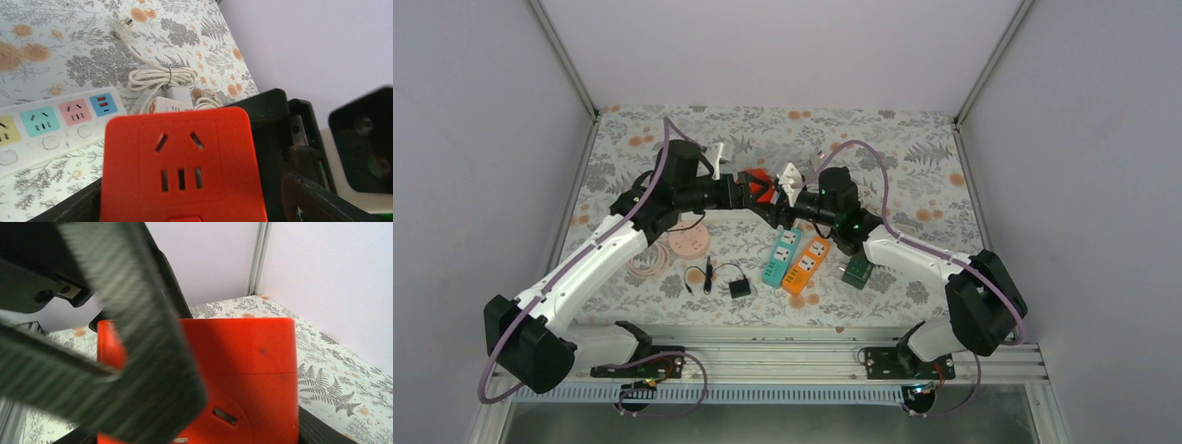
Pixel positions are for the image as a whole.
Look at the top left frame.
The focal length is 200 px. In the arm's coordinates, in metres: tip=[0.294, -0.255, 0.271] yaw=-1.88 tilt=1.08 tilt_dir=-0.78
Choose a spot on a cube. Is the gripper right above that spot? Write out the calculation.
Cube: at (182, 171)
Going straight down, the gripper lands at: (201, 182)
Gap right in the picture ≈ -0.019 m
Gap up in the picture ≈ 0.001 m
Picture right, in the arm's axes = (cos(yaw), sin(yaw)) = (cos(-1.88), sin(-1.88)) = (-0.304, -0.953)
Picture up, in the arm's axes = (-sin(yaw), cos(yaw)) = (0.953, -0.304)
Move = gap right × picture right + gap up × picture up = -0.019 × (-0.304, -0.953) + 0.001 × (0.953, -0.304) = (0.007, 0.018) m
Goal = tip + move = (0.294, -0.255) + (0.007, 0.018) = (0.301, -0.237) m
Length of the move = √(0.007² + 0.018²) = 0.019 m
Lined up (within 0.02 m)? 0.019 < 0.02, so yes
